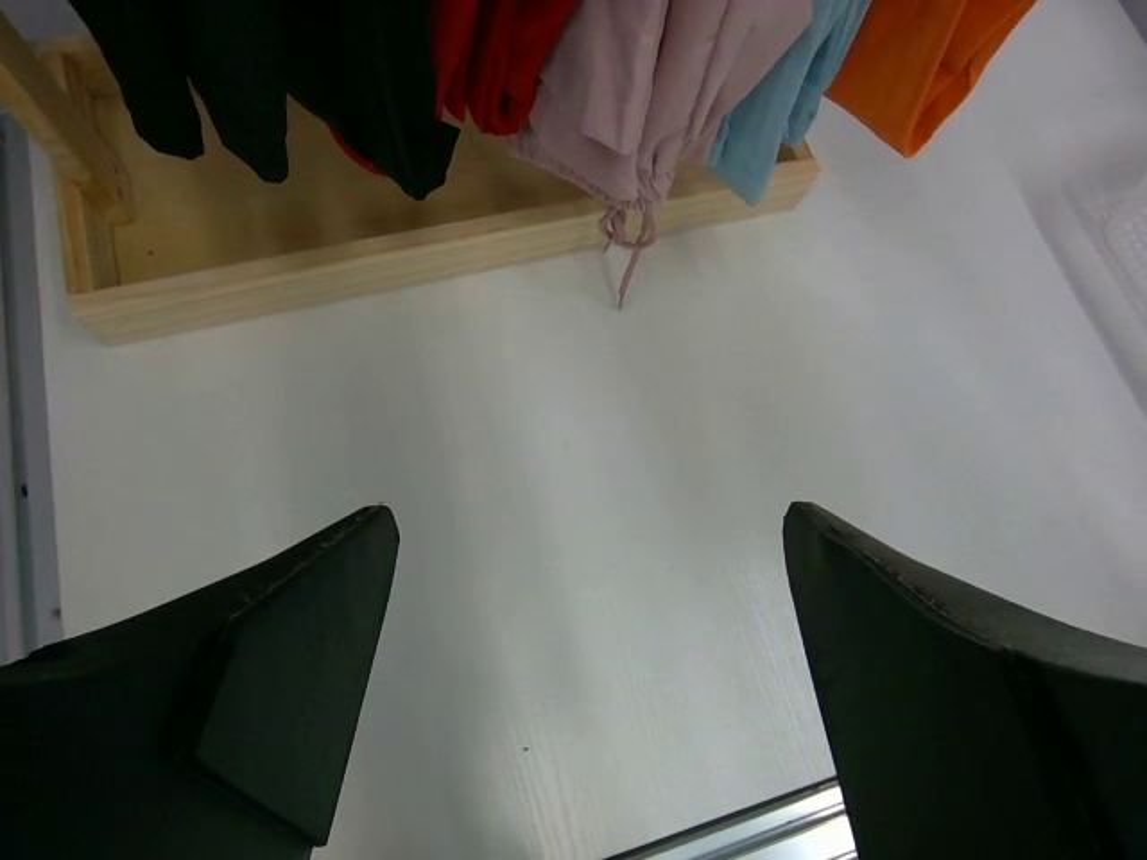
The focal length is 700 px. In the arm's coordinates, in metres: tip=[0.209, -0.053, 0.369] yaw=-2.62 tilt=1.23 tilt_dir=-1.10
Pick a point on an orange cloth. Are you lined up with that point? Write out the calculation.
Orange cloth: at (918, 58)
Where the gripper would land, going straight down: (521, 639)
Offset right in the picture ≈ 0.192 m
Offset up in the picture ≈ 0.283 m
Picture right, in the arm's axes = (cos(yaw), sin(yaw)) = (cos(-2.62), sin(-2.62)) = (-0.867, -0.498)
Picture up, in the arm's axes = (-sin(yaw), cos(yaw)) = (0.498, -0.867)
Move = offset right · picture right + offset up · picture up = 0.192 · (-0.867, -0.498) + 0.283 · (0.498, -0.867) = (-0.026, -0.341) m
Goal = tip + move = (0.209, -0.053) + (-0.026, -0.341) = (0.183, -0.394) m
Length of the move = √((-0.026)² + (-0.341)²) = 0.342 m
Lined up (within 0.02 m)? 0.342 ≥ 0.02, so no
